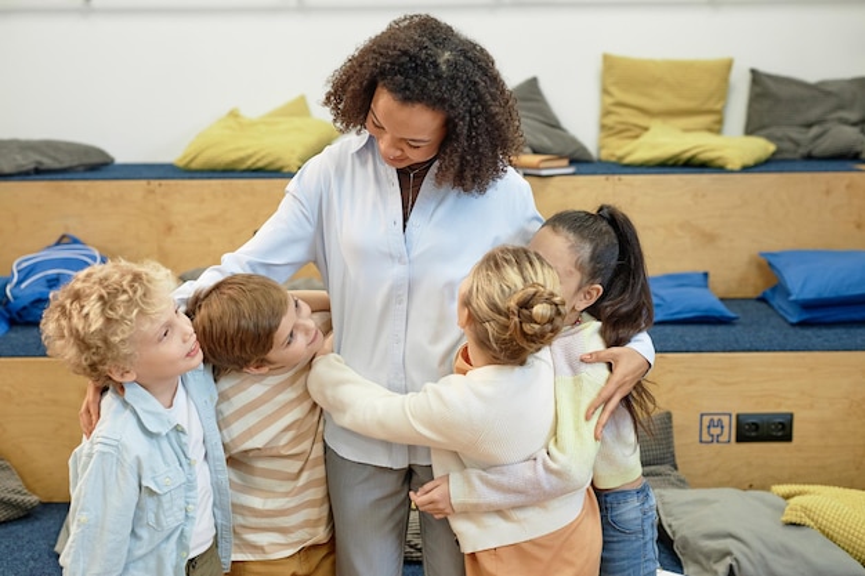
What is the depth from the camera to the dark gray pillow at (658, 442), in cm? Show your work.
Edges: (657, 411), (662, 465)
Actual size across the line of sight ≈ 15.4 cm
Size in the image = sqrt((662 - 657)^2 + (465 - 411)^2) = 54 px
Focal length ≈ 930 px
Distance from the camera = focal length * actual size / size in the image = 930 * 15.4 / 54 = 265.2 cm
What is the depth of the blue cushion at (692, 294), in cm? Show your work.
Edges: (653, 316), (737, 316)
Actual size across the line of sight ≈ 26.0 cm
Size in the image = 737 - 653 = 84 px
Distance from the camera = focal length * actual size / size in the image = 930 * 26.0 / 84 = 287.9 cm
